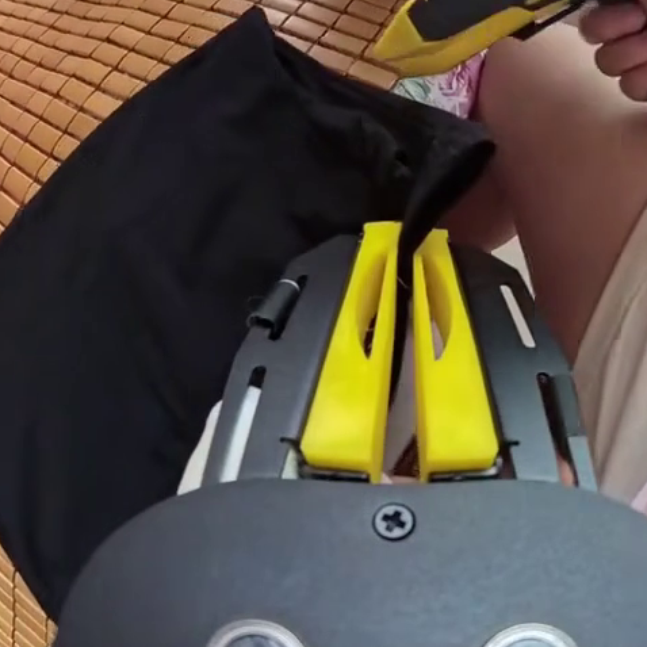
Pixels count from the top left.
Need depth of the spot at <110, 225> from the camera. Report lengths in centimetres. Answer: 21
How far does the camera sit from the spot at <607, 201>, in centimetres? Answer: 13
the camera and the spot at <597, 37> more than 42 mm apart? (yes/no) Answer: Yes
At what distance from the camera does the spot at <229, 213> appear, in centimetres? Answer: 21
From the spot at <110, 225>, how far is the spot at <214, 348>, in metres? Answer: 0.10
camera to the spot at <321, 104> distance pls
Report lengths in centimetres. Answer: 20
